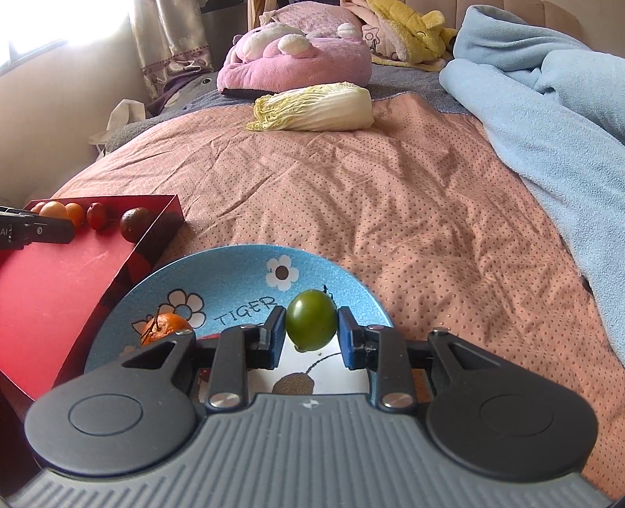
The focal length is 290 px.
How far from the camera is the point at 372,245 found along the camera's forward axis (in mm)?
242

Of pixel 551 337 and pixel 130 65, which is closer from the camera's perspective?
pixel 551 337

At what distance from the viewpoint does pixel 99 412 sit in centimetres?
4.1

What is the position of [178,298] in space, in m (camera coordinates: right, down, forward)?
(-0.105, 0.043, 0.211)

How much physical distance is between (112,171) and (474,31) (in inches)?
32.94

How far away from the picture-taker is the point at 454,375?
2.44 inches

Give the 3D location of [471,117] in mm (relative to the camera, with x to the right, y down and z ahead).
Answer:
(311, -247, 467)

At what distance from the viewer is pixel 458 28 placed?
1212mm

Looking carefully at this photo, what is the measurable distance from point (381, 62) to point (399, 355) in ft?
3.802

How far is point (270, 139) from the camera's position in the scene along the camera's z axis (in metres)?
0.405

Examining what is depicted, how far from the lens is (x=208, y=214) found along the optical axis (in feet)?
0.954

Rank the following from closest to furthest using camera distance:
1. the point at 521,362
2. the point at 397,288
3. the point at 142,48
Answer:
the point at 521,362 → the point at 397,288 → the point at 142,48

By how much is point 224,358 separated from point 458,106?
26.92 inches

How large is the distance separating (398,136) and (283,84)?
252mm

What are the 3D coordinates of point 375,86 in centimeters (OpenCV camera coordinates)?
(16.2, -40.0, 65.1)

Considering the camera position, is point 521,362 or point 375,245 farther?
point 375,245

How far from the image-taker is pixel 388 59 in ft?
3.115

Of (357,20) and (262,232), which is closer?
(262,232)

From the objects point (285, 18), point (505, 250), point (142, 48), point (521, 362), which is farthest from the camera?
point (142, 48)

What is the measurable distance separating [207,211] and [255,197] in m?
0.055

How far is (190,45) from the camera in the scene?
3.870 ft

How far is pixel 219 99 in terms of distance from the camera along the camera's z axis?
0.649 meters

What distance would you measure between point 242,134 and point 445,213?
1.093 ft
